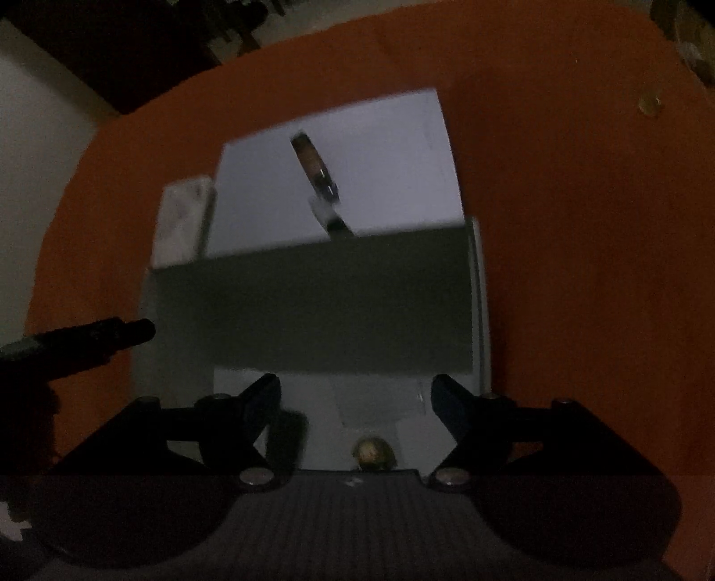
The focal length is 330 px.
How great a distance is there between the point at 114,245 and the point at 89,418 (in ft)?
1.338

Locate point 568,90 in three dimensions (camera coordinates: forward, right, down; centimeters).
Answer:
(35.0, 31.9, -34.1)

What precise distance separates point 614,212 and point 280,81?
651mm

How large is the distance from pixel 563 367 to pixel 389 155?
315 millimetres

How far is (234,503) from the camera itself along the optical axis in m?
0.048

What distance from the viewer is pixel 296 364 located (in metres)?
0.383

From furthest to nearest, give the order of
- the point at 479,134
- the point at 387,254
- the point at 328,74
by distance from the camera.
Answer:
the point at 328,74 > the point at 479,134 > the point at 387,254

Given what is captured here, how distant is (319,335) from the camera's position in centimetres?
38.1

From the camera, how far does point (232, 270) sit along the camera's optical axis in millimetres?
339

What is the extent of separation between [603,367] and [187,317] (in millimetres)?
493

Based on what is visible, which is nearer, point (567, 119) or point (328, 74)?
point (567, 119)

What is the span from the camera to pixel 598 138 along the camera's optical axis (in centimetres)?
32.2

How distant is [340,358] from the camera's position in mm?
367

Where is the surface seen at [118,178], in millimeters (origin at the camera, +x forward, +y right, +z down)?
(710, -709, -388)

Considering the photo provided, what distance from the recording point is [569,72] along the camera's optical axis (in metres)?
0.354

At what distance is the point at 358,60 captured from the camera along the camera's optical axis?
0.499m

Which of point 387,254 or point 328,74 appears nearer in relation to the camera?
point 387,254

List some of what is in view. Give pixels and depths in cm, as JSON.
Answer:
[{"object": "small gold ball", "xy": [374, 452], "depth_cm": 31.0}, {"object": "pen", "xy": [315, 172], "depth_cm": 38.2}, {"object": "packet", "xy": [183, 219], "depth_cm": 42.9}, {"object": "green panel", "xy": [312, 299], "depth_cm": 39.4}]
